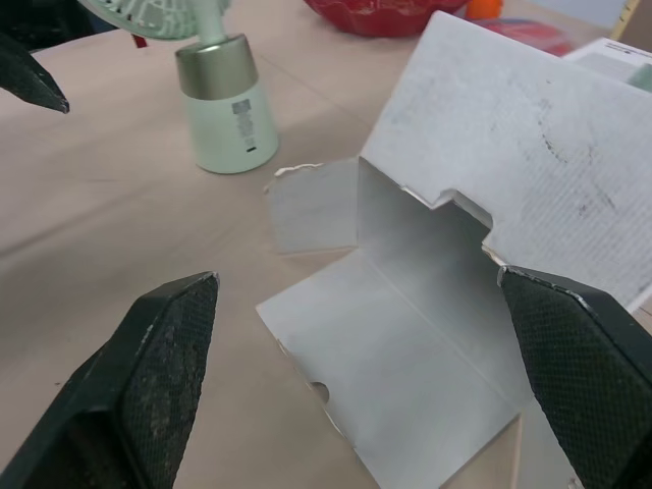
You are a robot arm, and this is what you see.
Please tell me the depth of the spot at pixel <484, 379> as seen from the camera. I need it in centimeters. About 22 cm from the camera.
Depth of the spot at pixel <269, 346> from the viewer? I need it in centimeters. 24 cm from the camera.
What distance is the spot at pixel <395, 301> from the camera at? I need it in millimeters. 254 mm.
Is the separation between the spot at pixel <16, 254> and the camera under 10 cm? No
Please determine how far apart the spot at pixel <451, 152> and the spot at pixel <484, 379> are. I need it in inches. That's roughly 5 in.
